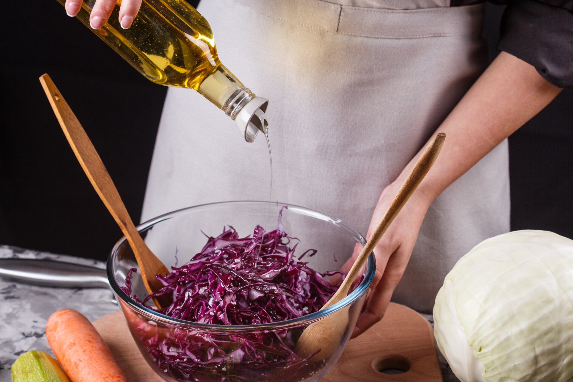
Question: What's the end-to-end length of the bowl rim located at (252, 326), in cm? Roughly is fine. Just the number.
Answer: 23

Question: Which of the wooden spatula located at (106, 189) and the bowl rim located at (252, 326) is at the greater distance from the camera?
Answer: wooden spatula

